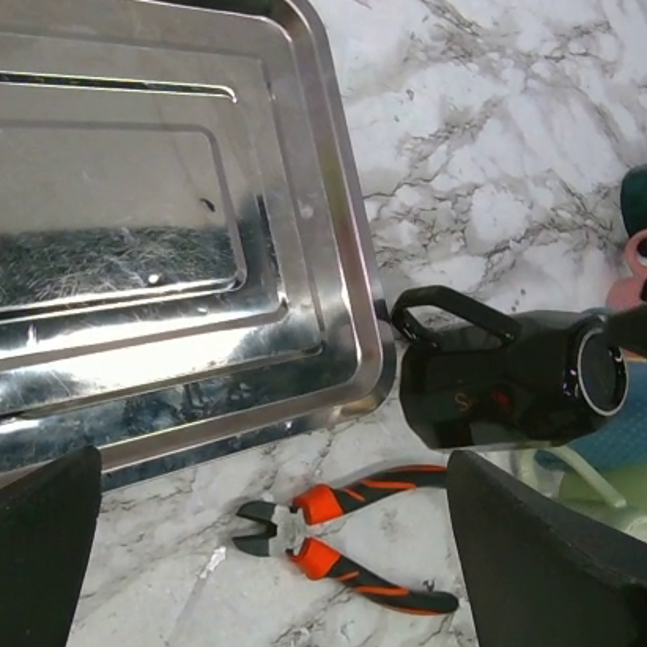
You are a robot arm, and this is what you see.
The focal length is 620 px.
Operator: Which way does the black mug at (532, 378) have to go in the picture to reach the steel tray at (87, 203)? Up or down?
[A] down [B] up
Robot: [B]
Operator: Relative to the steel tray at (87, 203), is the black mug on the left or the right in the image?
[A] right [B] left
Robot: [A]
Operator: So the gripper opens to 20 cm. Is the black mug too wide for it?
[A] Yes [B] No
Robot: [B]
